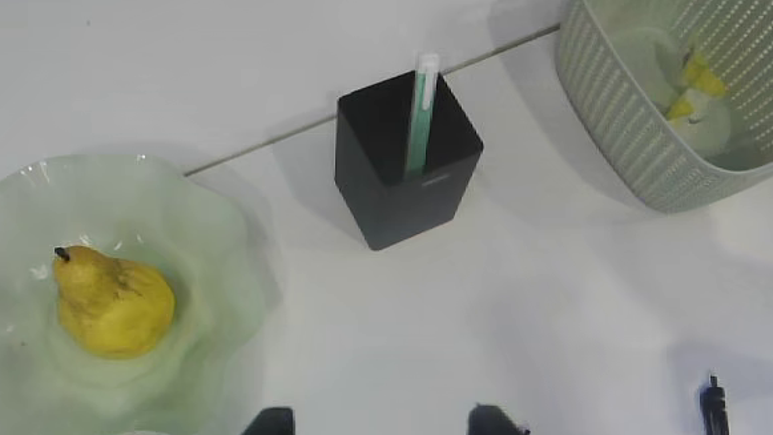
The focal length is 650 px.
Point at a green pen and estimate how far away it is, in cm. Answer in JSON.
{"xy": [429, 63], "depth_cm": 42.9}
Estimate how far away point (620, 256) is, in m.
0.517
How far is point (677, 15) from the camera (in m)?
0.581
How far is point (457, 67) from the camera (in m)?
0.573
